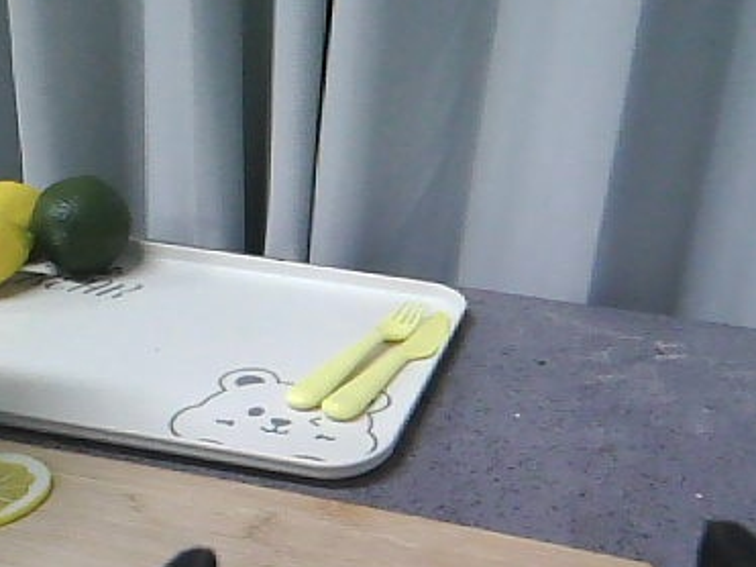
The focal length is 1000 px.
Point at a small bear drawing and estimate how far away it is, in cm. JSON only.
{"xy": [247, 419], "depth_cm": 55.9}
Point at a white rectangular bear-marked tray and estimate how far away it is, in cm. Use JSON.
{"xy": [176, 353], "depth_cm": 62.7}
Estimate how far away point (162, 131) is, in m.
0.799
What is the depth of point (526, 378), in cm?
63.9
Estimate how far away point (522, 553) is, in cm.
43.9
